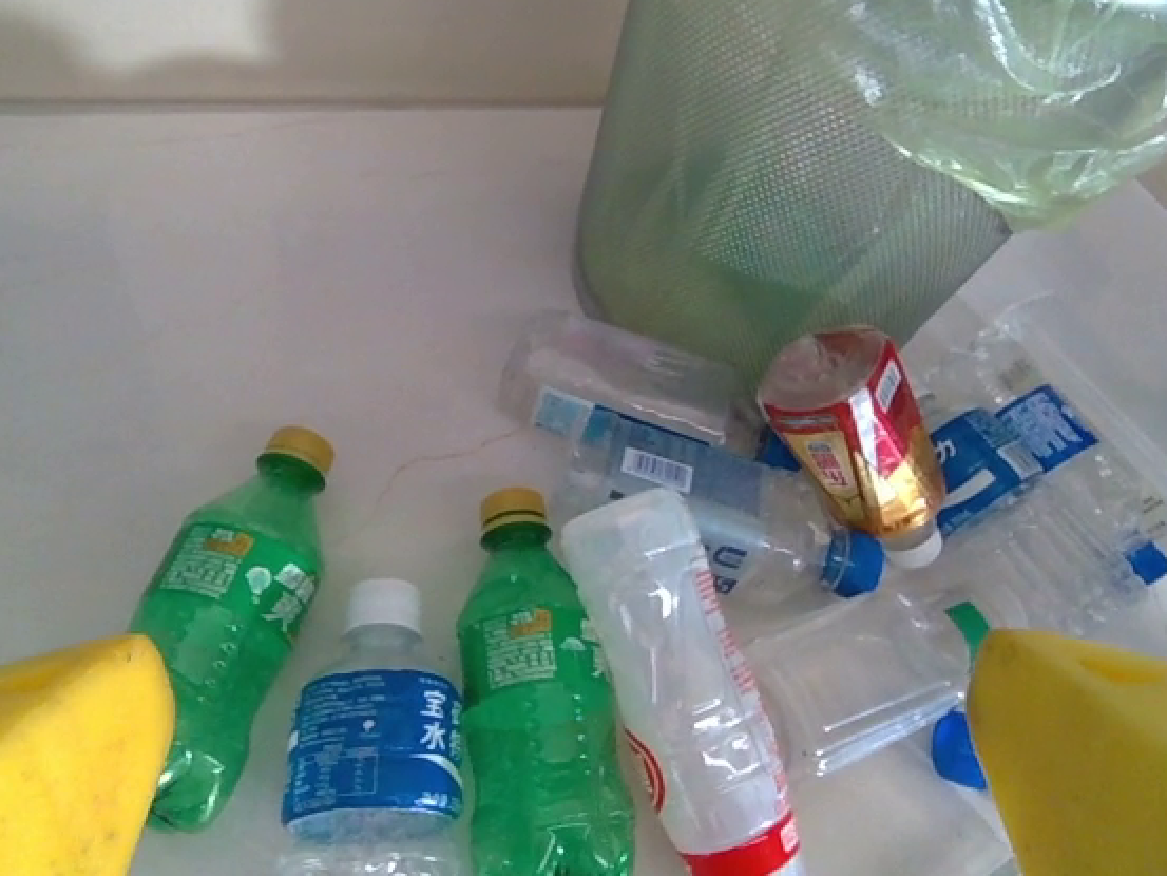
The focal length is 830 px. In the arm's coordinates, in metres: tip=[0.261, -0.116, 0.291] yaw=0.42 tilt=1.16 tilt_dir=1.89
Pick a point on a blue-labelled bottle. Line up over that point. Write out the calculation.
Blue-labelled bottle: at (374, 739)
Going straight down, the gripper lands: below the picture
Gap right in the picture ≈ -0.021 m
Gap up in the picture ≈ 0.052 m
Picture right, in the arm's axes = (cos(yaw), sin(yaw)) = (cos(0.42), sin(0.42)) = (0.913, 0.408)
Picture up, in the arm's axes = (-sin(yaw), cos(yaw)) = (-0.408, 0.913)
Move = gap right × picture right + gap up × picture up = -0.021 × (0.913, 0.408) + 0.052 × (-0.408, 0.913) = (-0.040, 0.039) m
New position = tip + move = (0.261, -0.116) + (-0.040, 0.039) = (0.221, -0.077) m
Distance to move = √((-0.040)² + 0.039²) = 0.056 m
Lined up to begin with (within 0.02 m)? 0.056 ≥ 0.02, so no
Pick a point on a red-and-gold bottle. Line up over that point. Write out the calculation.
Red-and-gold bottle: at (853, 433)
Going straight down, the gripper lands: below the picture
Gap right in the picture ≈ 0.170 m
Gap up in the picture ≈ 0.182 m
Picture right, in the arm's axes = (cos(yaw), sin(yaw)) = (cos(0.42), sin(0.42)) = (0.913, 0.408)
Picture up, in the arm's axes = (-sin(yaw), cos(yaw)) = (-0.408, 0.913)
Move = gap right × picture right + gap up × picture up = 0.170 × (0.913, 0.408) + 0.182 × (-0.408, 0.913) = (0.081, 0.236) m
New position = tip + move = (0.261, -0.116) + (0.081, 0.236) = (0.342, 0.120) m
Distance to move = √(0.081² + 0.236²) = 0.250 m
Lined up to begin with (within 0.02 m)? 0.250 ≥ 0.02, so no
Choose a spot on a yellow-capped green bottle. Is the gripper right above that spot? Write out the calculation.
Yellow-capped green bottle: at (226, 634)
Going straight down, the gripper lands: below the picture
Gap right in the picture ≈ -0.079 m
Gap up in the picture ≈ 0.088 m
Picture right, in the arm's axes = (cos(yaw), sin(yaw)) = (cos(0.42), sin(0.42)) = (0.913, 0.408)
Picture up, in the arm's axes = (-sin(yaw), cos(yaw)) = (-0.408, 0.913)
Move = gap right × picture right + gap up × picture up = -0.079 × (0.913, 0.408) + 0.088 × (-0.408, 0.913) = (-0.108, 0.048) m
New position = tip + move = (0.261, -0.116) + (-0.108, 0.048) = (0.153, -0.068) m
Distance to move = √((-0.108)² + 0.048²) = 0.118 m
Lined up (within 0.02 m)? 0.118 ≥ 0.02, so no
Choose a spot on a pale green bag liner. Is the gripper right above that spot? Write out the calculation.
Pale green bag liner: at (976, 53)
Going straight down, the gripper lands: below the picture
Gap right in the picture ≈ 0.147 m
Gap up in the picture ≈ 0.223 m
Picture right, in the arm's axes = (cos(yaw), sin(yaw)) = (cos(0.42), sin(0.42)) = (0.913, 0.408)
Picture up, in the arm's axes = (-sin(yaw), cos(yaw)) = (-0.408, 0.913)
Move = gap right × picture right + gap up × picture up = 0.147 × (0.913, 0.408) + 0.223 × (-0.408, 0.913) = (0.043, 0.264) m
New position = tip + move = (0.261, -0.116) + (0.043, 0.264) = (0.304, 0.148) m
Distance to move = √(0.043² + 0.264²) = 0.267 m
Lined up (within 0.02 m)? 0.267 ≥ 0.02, so no
